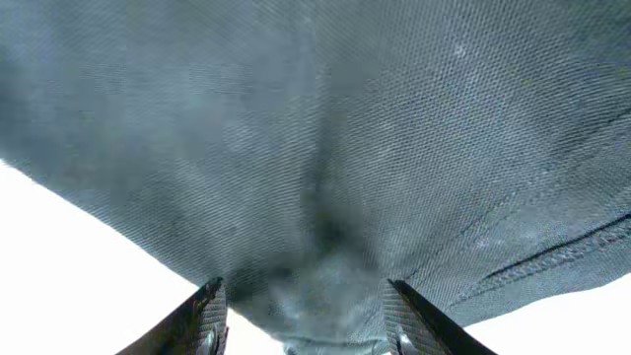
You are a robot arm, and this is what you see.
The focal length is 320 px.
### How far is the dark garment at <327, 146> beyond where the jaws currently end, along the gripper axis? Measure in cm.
0.7 cm

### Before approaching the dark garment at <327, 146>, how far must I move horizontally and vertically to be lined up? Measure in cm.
right: 0.4 cm, then up: 4.4 cm

